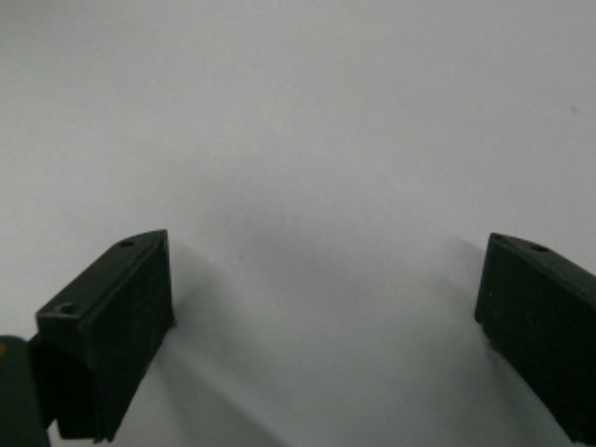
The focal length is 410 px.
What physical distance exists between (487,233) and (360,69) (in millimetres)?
73

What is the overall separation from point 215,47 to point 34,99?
0.217 feet

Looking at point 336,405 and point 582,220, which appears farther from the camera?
point 582,220

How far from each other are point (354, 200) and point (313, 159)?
1.9 centimetres

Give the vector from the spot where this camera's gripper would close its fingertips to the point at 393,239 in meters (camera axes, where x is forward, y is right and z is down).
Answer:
(0.002, 0.022, -0.002)

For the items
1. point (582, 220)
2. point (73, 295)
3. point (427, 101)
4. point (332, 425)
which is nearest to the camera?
point (73, 295)

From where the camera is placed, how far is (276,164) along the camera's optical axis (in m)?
0.126

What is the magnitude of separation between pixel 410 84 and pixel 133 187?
0.327 feet

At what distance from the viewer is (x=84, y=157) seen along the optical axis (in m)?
0.126

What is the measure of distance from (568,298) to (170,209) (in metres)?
0.097

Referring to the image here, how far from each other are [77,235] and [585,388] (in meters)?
0.120

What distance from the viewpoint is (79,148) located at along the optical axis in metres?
0.127

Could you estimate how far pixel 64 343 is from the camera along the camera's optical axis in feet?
0.180

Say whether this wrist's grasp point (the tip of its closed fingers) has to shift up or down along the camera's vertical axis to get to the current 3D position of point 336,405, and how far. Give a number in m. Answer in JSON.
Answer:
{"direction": "down", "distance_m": 0.036}

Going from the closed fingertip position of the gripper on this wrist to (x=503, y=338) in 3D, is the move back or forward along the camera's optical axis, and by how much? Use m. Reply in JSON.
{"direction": "back", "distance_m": 0.031}

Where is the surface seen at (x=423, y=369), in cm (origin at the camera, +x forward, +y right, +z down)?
(9.9, 3.0, 3.5)

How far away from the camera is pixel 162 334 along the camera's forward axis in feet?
0.303

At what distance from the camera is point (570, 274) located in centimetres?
6.9

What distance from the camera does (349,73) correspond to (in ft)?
0.477

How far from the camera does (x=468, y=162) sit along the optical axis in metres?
0.128

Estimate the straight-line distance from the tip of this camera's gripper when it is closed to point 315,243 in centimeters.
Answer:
0.1

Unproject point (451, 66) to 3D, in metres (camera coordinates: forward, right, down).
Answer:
(0.148, 0.056, -0.057)

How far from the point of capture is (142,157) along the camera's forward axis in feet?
0.414

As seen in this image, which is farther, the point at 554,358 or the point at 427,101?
the point at 427,101

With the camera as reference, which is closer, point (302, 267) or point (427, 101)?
point (302, 267)

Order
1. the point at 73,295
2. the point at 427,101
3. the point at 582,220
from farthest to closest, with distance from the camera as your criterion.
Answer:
the point at 427,101, the point at 582,220, the point at 73,295

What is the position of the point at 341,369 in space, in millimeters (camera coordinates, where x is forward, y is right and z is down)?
(98, 10, 35)
